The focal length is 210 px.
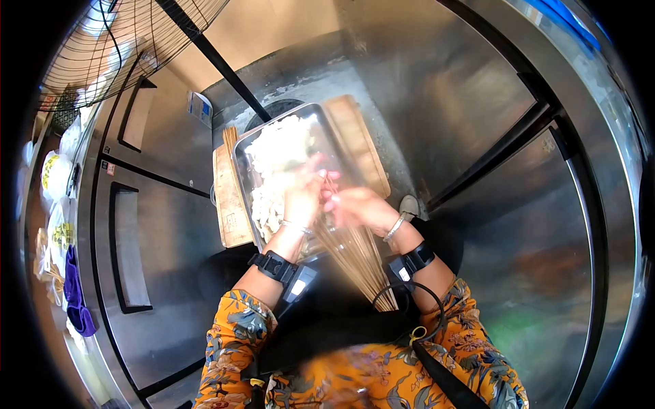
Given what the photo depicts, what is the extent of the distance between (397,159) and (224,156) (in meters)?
0.69

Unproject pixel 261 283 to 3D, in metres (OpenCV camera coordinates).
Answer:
(-0.108, 0.106, 0.278)

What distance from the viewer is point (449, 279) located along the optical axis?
1.000ft

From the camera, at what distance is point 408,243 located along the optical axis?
320 millimetres

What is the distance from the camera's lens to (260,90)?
99.6 cm

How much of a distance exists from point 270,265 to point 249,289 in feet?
0.16

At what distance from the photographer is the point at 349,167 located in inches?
20.24

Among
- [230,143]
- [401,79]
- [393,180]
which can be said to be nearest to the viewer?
[401,79]

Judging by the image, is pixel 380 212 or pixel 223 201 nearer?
pixel 380 212

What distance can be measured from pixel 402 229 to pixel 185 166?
2.523ft

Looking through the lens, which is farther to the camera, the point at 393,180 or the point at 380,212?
the point at 393,180

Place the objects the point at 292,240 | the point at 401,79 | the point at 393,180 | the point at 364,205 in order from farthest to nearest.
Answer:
the point at 393,180 → the point at 401,79 → the point at 364,205 → the point at 292,240

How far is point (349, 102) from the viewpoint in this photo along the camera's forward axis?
1.797 feet

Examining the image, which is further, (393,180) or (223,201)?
(393,180)

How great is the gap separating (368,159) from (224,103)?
3.178ft

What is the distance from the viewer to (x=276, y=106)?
98.7 centimetres

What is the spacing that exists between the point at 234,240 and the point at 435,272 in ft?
1.66

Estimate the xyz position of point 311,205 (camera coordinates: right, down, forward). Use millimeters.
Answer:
(-38, -6, 322)

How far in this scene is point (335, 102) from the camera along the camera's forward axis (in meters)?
0.56

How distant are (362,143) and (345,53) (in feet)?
2.66

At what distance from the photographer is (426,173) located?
57.6 centimetres

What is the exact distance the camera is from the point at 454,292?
289mm

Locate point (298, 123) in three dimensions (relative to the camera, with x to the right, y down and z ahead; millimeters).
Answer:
(-97, -222, 505)
